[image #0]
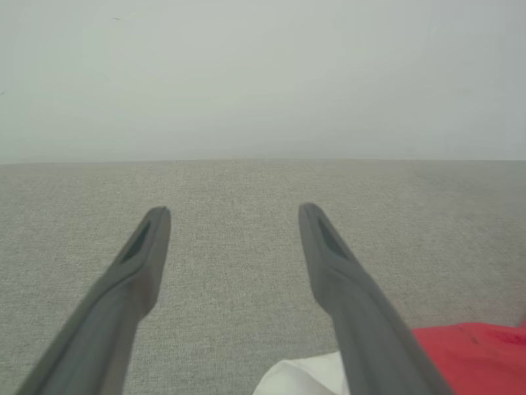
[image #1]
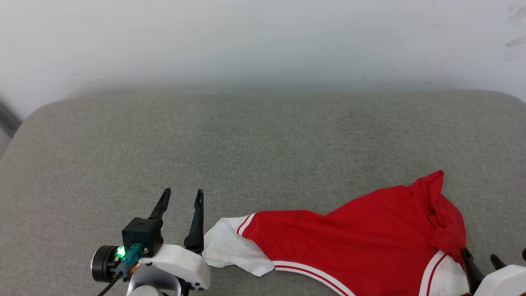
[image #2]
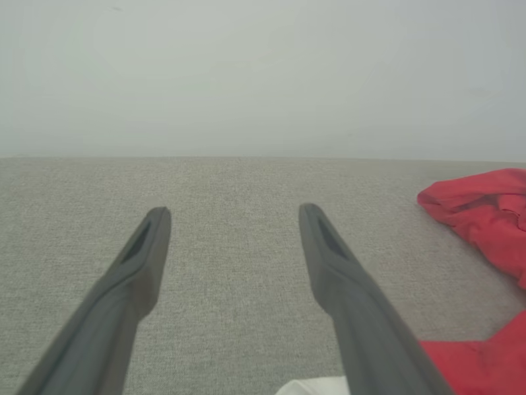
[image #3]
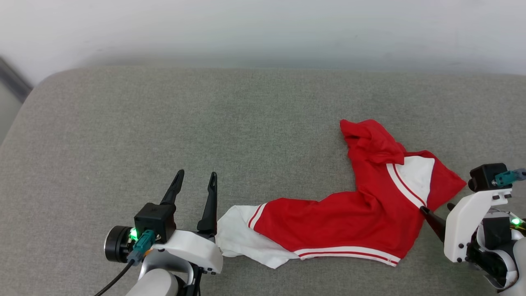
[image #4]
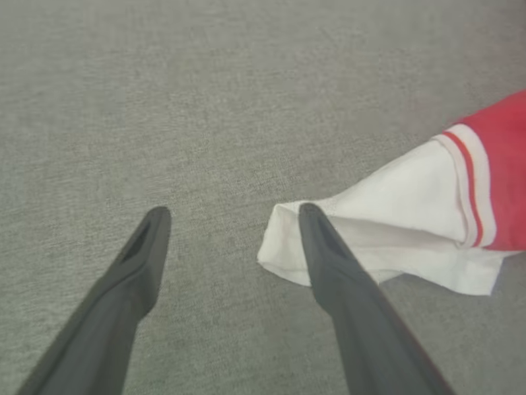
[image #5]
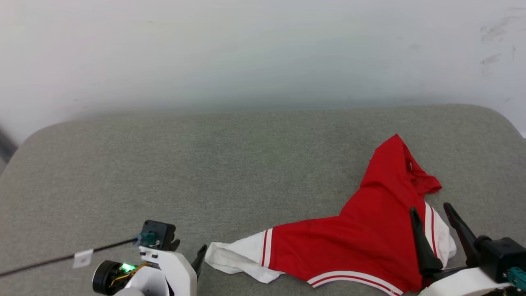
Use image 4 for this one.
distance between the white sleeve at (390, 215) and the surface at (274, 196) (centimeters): 6.1
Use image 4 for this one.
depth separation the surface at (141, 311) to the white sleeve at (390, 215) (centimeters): 7.6
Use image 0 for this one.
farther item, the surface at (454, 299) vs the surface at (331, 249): surface at (454, 299)
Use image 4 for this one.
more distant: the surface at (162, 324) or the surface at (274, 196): surface at (274, 196)
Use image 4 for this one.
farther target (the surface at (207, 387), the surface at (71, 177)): surface at (71, 177)
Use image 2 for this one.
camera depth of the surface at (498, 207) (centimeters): 28.4
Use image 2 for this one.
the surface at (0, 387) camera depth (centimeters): 17.2
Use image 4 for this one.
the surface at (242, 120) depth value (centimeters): 20.3
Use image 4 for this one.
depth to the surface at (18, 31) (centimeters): 23.5
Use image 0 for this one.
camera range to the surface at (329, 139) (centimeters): 66.0
